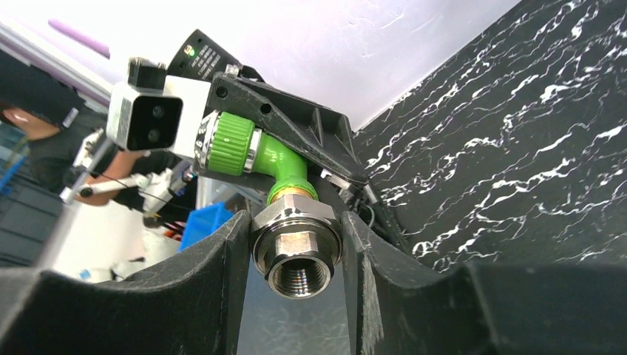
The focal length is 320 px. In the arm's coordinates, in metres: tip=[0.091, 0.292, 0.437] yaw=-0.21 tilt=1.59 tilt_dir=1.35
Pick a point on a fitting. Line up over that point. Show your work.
Fitting: pixel (294, 242)
Spot straight below the gripper: (297, 218)
Gap right in the picture ~ 0.007 m
Gap up in the picture ~ -0.020 m
Picture right, in the arm's axes = (cos(yaw), sin(yaw)) = (cos(-0.21), sin(-0.21)) = (0.978, -0.208)
Picture up, in the arm's axes = (-sin(yaw), cos(yaw)) = (0.208, 0.978)
Move = gap right * picture right + gap up * picture up = 0.007 * (0.978, -0.208) + (-0.020) * (0.208, 0.978) = (0.003, -0.021) m
New position = tip + move = (0.091, 0.292) + (0.003, -0.021) = (0.094, 0.271) m
Length of the move = sqrt(0.003**2 + (-0.021)**2) = 0.021 m
Already lined up (within 0.02 m)? 0.021 >= 0.02, so no
